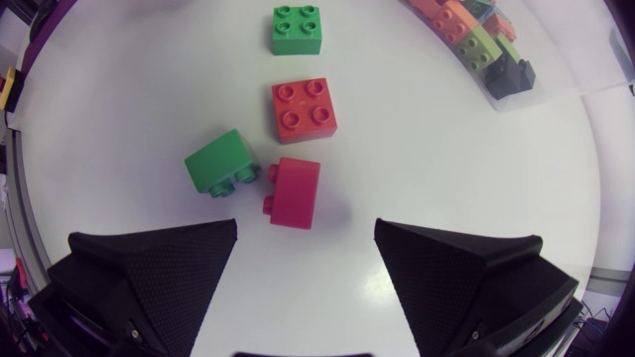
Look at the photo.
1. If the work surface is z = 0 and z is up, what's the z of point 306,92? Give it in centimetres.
1.9
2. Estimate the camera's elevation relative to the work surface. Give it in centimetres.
13.4
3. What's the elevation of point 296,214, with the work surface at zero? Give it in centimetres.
3.0
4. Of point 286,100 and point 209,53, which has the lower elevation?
point 209,53
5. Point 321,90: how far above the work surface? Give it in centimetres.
2.0
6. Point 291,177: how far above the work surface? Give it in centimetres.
3.0
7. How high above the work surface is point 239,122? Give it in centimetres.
0.0
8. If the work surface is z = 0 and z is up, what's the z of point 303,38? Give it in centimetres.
1.8
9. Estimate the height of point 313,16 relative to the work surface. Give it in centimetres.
1.9
